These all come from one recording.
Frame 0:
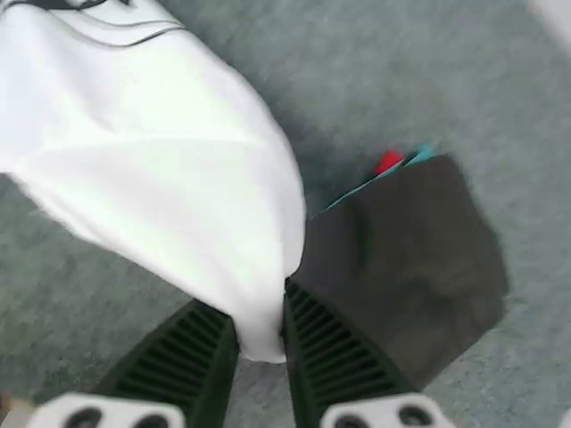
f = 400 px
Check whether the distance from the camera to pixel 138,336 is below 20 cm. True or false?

false

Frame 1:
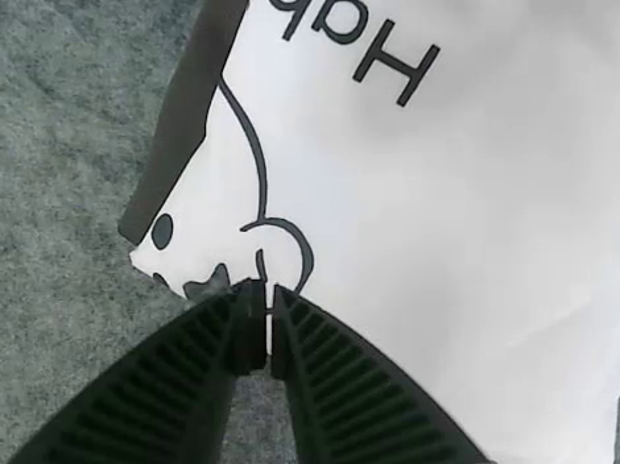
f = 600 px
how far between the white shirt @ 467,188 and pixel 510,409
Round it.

about 6 cm

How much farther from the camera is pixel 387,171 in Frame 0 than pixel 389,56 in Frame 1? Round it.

16 cm

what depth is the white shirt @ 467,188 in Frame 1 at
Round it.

about 16 cm

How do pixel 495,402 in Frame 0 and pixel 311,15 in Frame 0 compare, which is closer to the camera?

pixel 311,15 in Frame 0

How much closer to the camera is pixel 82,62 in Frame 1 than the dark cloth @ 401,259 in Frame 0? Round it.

10 cm

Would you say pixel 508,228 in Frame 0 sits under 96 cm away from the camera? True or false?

true

